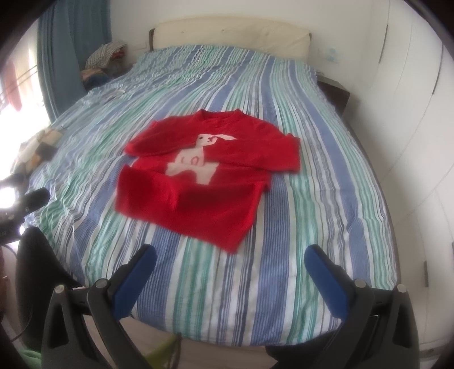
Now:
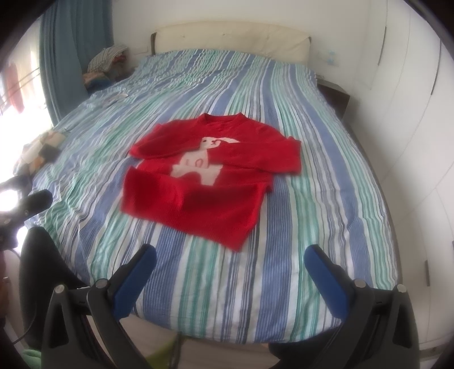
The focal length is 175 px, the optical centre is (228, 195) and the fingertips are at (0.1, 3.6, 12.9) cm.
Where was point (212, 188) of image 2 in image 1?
[207, 187]
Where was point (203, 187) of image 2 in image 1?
[198, 186]
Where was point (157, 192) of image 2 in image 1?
[152, 191]
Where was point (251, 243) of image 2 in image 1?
[247, 245]
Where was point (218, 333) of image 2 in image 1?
[213, 336]
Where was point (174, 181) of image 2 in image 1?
[169, 180]
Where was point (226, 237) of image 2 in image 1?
[222, 238]
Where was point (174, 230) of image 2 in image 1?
[168, 231]
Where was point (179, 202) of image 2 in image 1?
[173, 201]
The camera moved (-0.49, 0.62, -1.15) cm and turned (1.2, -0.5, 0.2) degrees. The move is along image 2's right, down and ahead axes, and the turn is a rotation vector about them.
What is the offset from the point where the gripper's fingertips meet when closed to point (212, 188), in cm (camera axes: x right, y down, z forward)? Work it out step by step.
In image 1: (207, 187)
Lens distortion: small
Without the rotation = (207, 187) rotated by (-1.2, 0.5, -0.2) degrees = (209, 191)
Parallax in x = 209 - 212 = -3 px, too small to triangulate
Depth by eye ≈ 33.8 cm
Right of the camera = (x - centre x) × depth / focal length = (212 - 228) × 33.8 / 175 = -3.1 cm
Down from the camera = (y - centre y) × depth / focal length = (188 - 195) × 33.8 / 175 = -1.4 cm
Offset = (right, down, depth) - fingertips = (-3.1, -1.4, 33.8) - (0.1, 3.6, 12.9) = (-3.2, -5.0, 20.9) cm
Would the fingertips close on that exact spot? no
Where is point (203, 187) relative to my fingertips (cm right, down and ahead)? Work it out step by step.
In image 1: (198, 186)
Lens distortion: small
Without the rotation = (198, 186) rotated by (-1.2, 0.5, -0.2) degrees = (200, 190)
Parallax in x = 200 - 203 = -3 px, too small to triangulate
Depth by eye ≈ 33.8 cm
Right of the camera = (x - centre x) × depth / focal length = (203 - 228) × 33.8 / 175 = -4.8 cm
Down from the camera = (y - centre y) × depth / focal length = (187 - 195) × 33.8 / 175 = -1.5 cm
Offset = (right, down, depth) - fingertips = (-4.8, -1.5, 33.8) - (0.1, 3.6, 12.9) = (-4.9, -5.1, 20.9) cm
Would the fingertips close on that exact spot? no
